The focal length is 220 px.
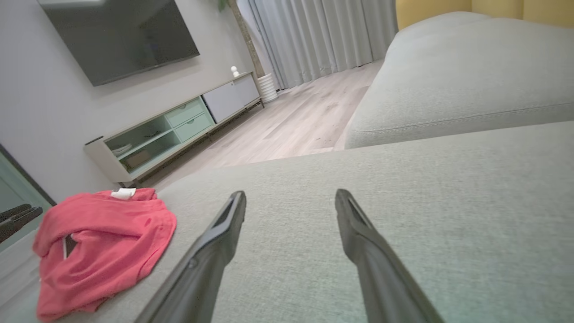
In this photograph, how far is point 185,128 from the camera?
81.16 inches

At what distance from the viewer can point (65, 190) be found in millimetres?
1607

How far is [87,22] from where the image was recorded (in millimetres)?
1642

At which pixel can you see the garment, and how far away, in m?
(99, 242), 0.263 m

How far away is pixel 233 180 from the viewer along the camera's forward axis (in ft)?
1.286

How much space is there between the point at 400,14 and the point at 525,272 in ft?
8.978

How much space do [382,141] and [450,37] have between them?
2.281 feet

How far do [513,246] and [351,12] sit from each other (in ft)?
11.742

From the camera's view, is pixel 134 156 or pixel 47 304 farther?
pixel 134 156

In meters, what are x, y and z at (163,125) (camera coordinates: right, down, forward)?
(-1.131, -0.489, 1.992)

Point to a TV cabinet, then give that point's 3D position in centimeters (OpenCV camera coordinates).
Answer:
(175, 130), at (-100.8, -43.9, 197.2)

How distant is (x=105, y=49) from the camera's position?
1747 mm

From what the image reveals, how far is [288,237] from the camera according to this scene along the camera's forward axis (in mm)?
207

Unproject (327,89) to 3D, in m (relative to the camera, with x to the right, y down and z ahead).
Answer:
(0.473, -1.060, 2.590)

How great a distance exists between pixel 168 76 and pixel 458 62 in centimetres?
256.1

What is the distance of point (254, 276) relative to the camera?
0.185 meters

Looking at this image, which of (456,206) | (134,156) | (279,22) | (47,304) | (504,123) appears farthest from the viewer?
(279,22)

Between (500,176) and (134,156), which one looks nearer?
(500,176)

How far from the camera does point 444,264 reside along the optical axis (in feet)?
0.447
